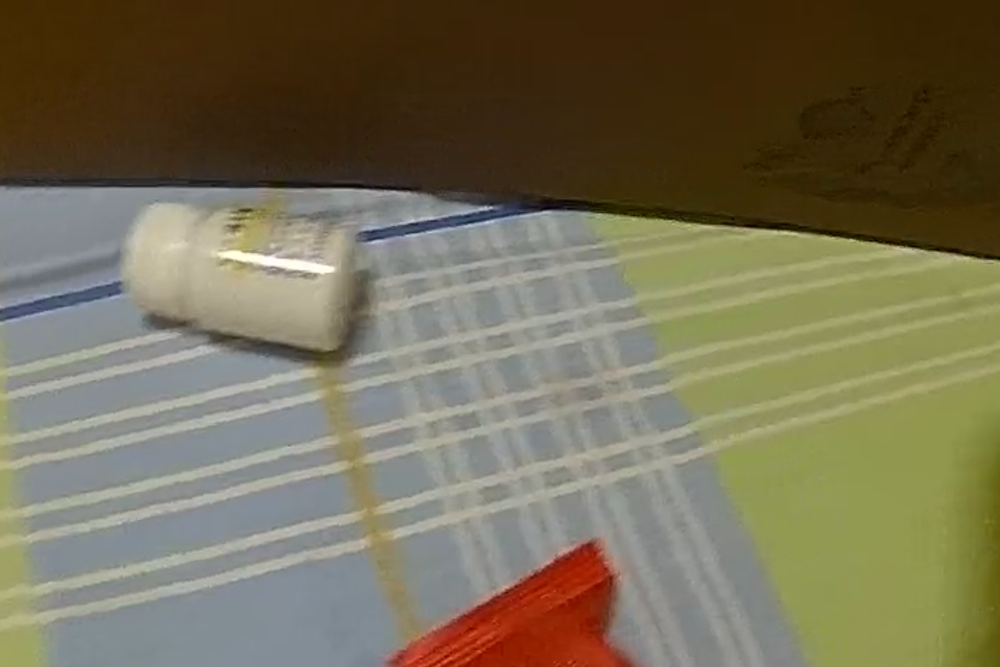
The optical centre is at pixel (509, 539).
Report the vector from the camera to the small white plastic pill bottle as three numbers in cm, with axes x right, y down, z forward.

-4.4, -4.3, 20.8

